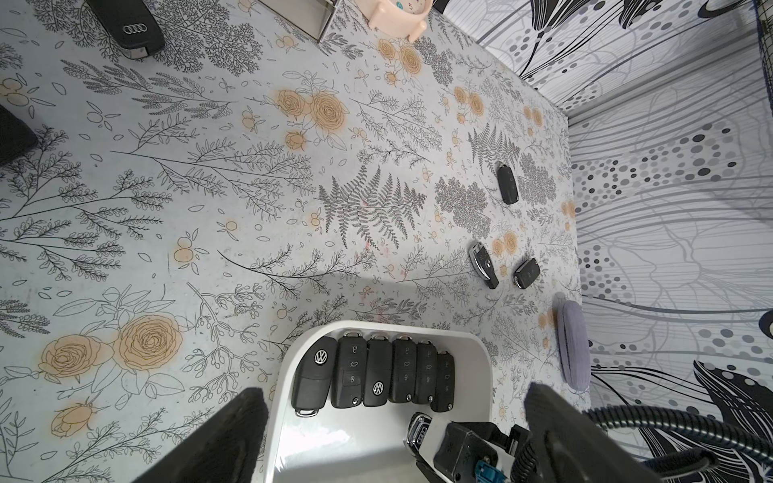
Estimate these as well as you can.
Suppose the Audi fob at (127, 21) gets flicked horizontally so it leaves the picture as soon as possible. Does it go right or left?
Answer: left
If the car key at (441, 405) and the Audi fob were packed into a tray keeping their left-to-right order from the photo, which end would the Audi fob go in, left or right?
Answer: left
If depth is the z coordinate along the optical axis, pointing away from the lens, is the depth of the car key at (441, 405) higher than that of the Audi fob?
Answer: yes
Towing the car key at (441, 405) and the Audi fob away from the lens together, is the car key at (441, 405) the trailing one?
Answer: no
